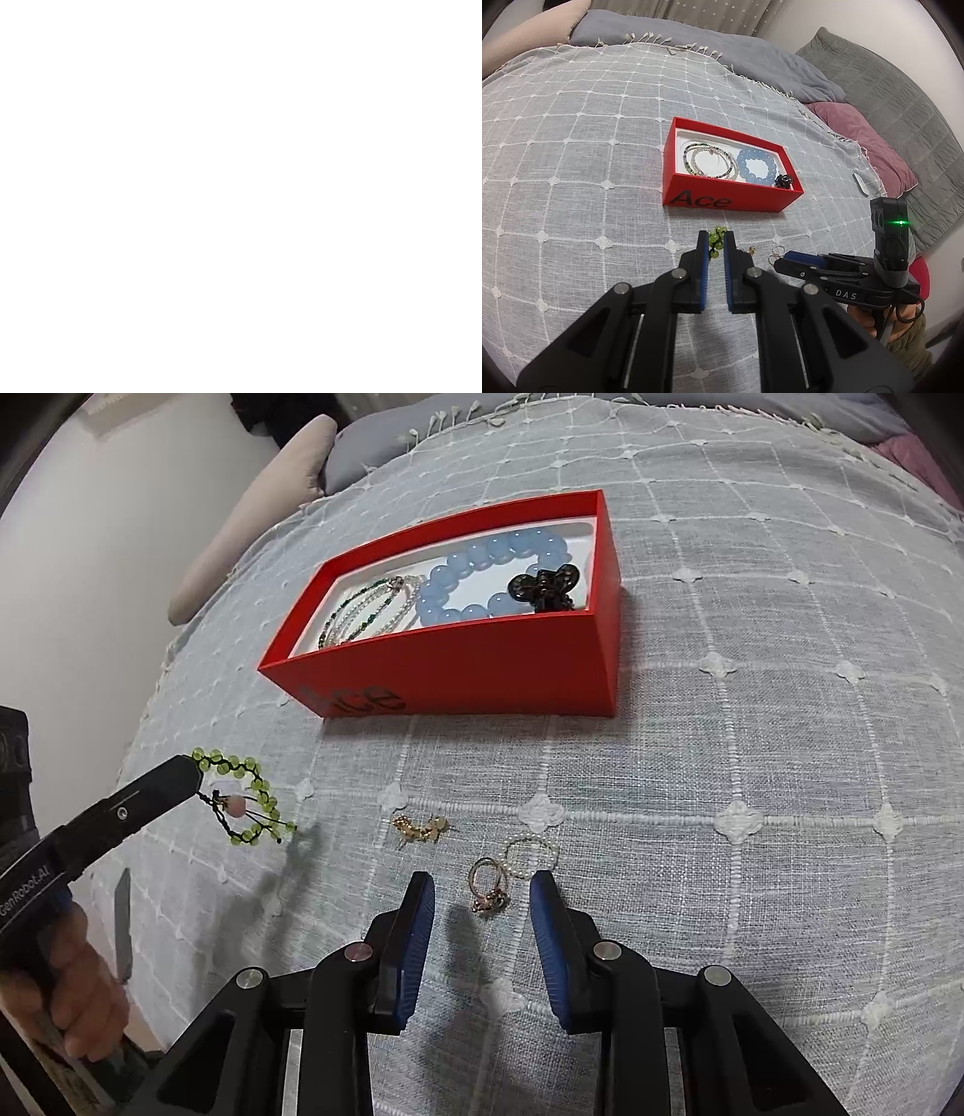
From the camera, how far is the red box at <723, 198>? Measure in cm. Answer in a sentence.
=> Measured from the camera, the red box at <723, 198> is 21.2 cm away.
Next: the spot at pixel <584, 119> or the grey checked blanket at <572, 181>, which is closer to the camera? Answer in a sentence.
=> Of the spot at pixel <584, 119> and the grey checked blanket at <572, 181>, the camera is closer to the grey checked blanket at <572, 181>.
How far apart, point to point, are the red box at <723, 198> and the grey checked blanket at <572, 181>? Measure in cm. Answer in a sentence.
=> The segment joining the red box at <723, 198> and the grey checked blanket at <572, 181> has a length of 18.2 cm.
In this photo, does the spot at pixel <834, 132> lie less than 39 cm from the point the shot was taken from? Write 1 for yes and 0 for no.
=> 0
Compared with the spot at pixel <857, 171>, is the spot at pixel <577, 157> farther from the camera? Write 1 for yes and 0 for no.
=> 0
